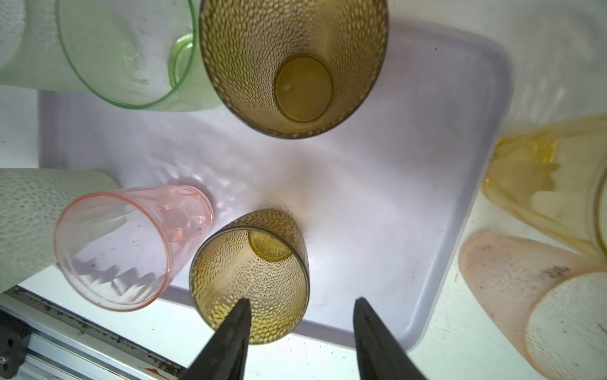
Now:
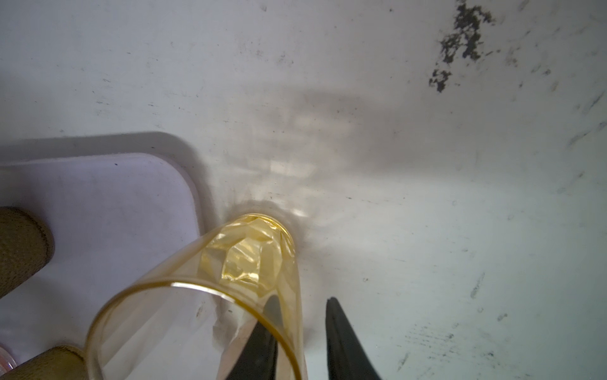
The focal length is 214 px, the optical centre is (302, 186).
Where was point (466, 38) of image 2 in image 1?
out of view
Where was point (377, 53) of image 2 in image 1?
out of view
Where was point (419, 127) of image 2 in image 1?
out of view
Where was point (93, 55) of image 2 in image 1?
out of view
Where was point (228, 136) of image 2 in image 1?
[546, 57]
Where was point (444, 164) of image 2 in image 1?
out of view
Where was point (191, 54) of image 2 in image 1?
out of view
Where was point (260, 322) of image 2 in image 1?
on the gripper
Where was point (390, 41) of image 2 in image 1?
out of view
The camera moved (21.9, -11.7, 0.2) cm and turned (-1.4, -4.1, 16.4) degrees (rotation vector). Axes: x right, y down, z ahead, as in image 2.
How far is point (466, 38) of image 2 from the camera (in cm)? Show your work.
In image 1: out of view, so can't triangulate
Depth ≈ 12.7 cm
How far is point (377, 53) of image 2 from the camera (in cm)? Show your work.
In image 1: out of view, so can't triangulate
Depth ≈ 13.2 cm
